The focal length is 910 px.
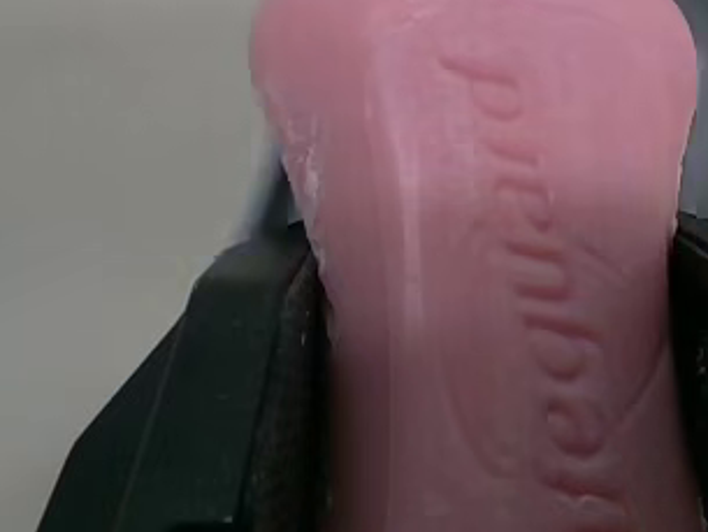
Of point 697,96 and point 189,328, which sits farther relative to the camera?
point 697,96

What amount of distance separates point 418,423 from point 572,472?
13mm

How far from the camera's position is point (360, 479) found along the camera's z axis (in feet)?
0.26

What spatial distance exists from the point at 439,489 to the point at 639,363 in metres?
0.02

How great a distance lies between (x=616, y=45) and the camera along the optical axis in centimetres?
8.9

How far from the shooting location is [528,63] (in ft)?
0.28

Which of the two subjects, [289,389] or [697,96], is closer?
[289,389]

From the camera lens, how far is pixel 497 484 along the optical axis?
7.5cm

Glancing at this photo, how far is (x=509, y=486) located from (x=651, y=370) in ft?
0.05

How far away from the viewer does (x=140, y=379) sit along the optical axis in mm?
68

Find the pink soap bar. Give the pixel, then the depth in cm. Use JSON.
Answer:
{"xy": [467, 89], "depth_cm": 8.2}

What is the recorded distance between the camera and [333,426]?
79 mm

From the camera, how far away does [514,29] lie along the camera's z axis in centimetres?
8.6

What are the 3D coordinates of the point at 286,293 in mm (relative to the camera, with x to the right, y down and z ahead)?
(-5, 2, 72)

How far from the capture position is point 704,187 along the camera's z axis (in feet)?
0.31

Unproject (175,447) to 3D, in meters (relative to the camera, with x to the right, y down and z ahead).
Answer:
(-0.012, 0.012, 0.063)
